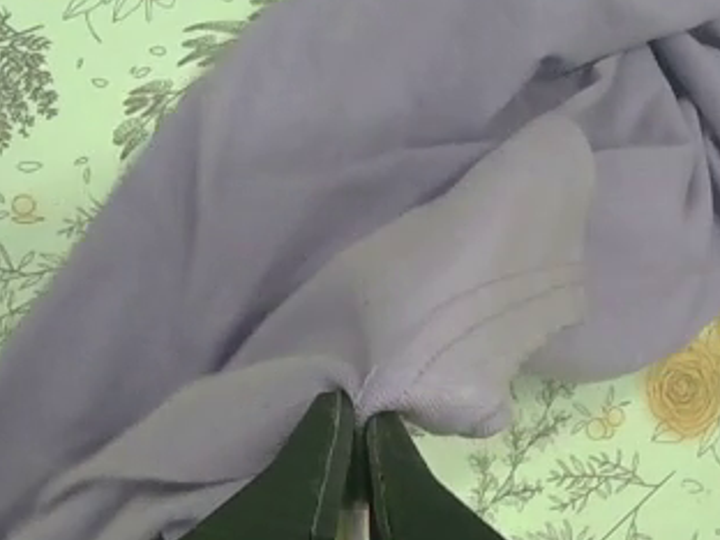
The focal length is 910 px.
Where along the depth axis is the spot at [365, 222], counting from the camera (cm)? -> 32.3 cm.
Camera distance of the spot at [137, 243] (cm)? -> 29.0 cm.
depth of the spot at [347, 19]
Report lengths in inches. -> 13.1 in.
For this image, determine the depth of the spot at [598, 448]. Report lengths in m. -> 0.379 m.
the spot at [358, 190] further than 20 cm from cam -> Yes.
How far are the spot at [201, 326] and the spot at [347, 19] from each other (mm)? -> 125 mm.
